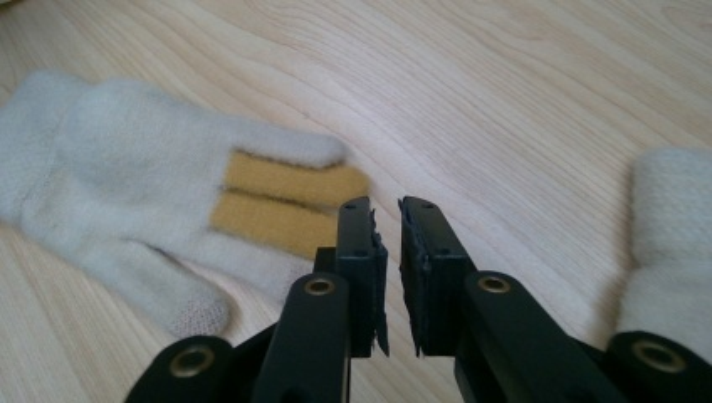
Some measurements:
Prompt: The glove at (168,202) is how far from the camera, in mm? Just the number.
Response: 173

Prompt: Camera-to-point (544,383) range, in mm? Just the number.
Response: 47

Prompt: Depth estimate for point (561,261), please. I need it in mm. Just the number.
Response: 156

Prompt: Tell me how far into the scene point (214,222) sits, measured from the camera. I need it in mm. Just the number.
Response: 167

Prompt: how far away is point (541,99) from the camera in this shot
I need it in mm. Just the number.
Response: 183

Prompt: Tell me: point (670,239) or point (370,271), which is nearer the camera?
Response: point (370,271)

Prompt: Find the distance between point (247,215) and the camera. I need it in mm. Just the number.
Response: 166

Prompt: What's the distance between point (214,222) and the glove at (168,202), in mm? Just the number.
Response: 27

